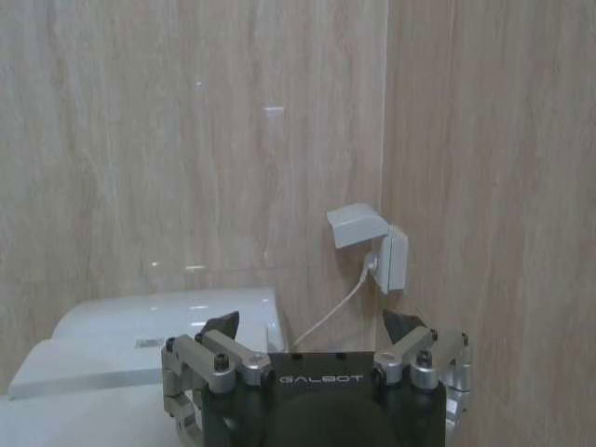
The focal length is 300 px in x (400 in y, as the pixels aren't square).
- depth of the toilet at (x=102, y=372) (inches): 17.4
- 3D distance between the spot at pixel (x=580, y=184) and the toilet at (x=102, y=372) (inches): 24.2
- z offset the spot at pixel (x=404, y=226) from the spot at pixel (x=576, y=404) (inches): 13.3
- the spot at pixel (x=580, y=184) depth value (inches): 11.4
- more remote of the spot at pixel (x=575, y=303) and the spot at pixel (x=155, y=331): spot at pixel (x=155, y=331)
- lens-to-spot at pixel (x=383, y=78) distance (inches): 28.1
